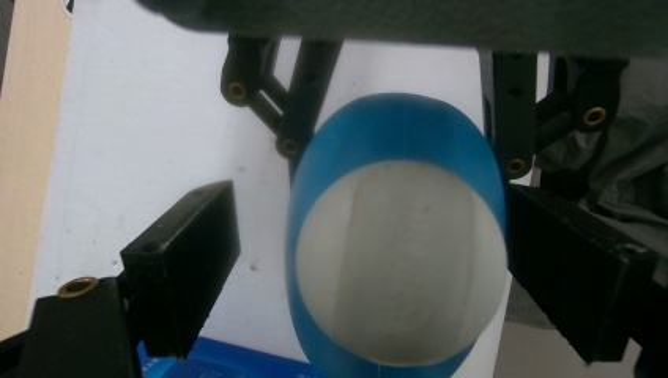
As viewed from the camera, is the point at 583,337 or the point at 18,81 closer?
the point at 583,337

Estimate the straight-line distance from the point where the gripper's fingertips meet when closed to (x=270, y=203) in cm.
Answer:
25.1

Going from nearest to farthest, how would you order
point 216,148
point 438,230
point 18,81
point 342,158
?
1. point 438,230
2. point 342,158
3. point 216,148
4. point 18,81

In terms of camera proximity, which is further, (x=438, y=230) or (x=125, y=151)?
(x=125, y=151)

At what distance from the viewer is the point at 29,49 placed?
0.393 meters

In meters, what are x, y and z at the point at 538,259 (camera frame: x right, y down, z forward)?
(0.055, 0.019, 0.091)

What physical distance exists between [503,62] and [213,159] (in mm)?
327

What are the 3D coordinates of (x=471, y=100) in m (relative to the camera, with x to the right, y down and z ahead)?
(0.138, -0.088, 0.336)

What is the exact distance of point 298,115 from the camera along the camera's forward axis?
0.086m

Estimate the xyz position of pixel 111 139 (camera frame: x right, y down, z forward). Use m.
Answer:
(-0.240, -0.053, 0.367)

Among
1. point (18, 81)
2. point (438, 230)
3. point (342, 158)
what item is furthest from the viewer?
point (18, 81)

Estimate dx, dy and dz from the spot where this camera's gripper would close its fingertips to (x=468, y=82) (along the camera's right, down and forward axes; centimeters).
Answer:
(12.4, -11.2, 22.4)

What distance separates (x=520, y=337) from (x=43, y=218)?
2.155 feet

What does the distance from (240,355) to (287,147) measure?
31.5 centimetres

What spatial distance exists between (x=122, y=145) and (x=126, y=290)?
13.60 inches

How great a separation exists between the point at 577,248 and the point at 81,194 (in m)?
0.442

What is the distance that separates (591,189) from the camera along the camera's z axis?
454mm

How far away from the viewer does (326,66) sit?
0.078 meters

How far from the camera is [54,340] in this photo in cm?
6.1

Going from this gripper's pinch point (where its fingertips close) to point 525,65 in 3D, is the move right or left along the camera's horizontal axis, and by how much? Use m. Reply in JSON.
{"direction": "right", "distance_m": 0.030}

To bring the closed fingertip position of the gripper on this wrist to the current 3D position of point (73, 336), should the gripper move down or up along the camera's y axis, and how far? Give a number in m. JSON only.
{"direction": "down", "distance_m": 0.020}

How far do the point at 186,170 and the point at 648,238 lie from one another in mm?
526

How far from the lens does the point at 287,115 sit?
3.42 inches

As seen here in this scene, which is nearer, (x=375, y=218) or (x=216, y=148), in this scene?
(x=375, y=218)

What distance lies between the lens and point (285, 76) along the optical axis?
1.151ft

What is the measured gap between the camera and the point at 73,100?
14.59 inches

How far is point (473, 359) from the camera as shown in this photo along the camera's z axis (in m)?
0.336
